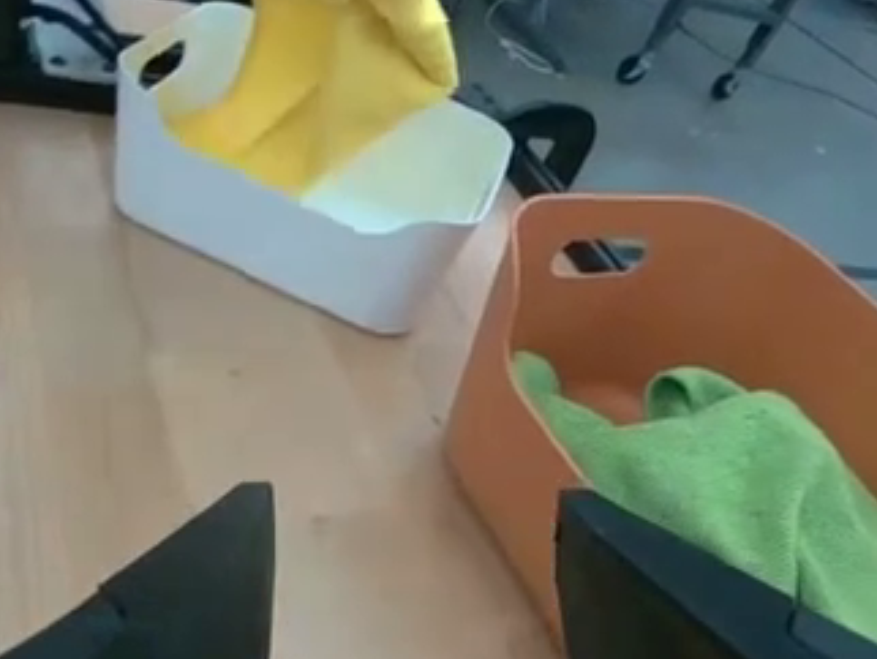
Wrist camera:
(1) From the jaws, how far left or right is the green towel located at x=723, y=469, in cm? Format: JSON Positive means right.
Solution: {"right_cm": 12.8}
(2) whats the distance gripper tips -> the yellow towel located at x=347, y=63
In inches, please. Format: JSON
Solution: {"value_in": 13.3}
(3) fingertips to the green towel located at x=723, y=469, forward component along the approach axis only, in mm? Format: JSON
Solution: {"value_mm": 187}
